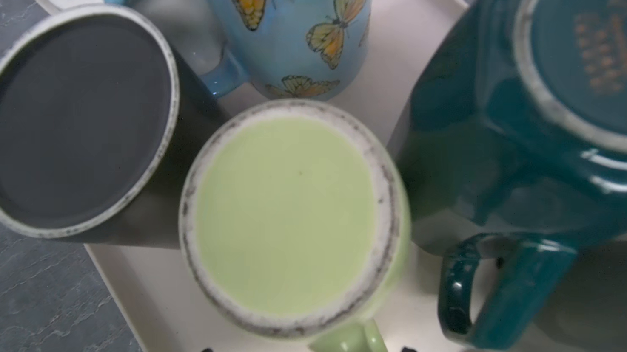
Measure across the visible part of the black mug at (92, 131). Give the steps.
Real size ≈ 7.6 cm
Endpoints: (52, 239), (137, 14)
Size in the image = √((137 - 52)² + (239 - 14)²) = 241 px
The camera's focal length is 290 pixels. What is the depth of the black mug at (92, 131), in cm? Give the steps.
Depth = focal length × real size / size in the image = 290 × 7.6 / 241 = 9.1 cm
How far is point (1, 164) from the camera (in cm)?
9.7
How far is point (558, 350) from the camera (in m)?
0.104
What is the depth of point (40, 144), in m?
0.097
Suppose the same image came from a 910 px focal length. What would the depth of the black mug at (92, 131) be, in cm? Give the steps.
Depth = focal length × real size / size in the image = 910 × 7.6 / 241 = 28.7 cm
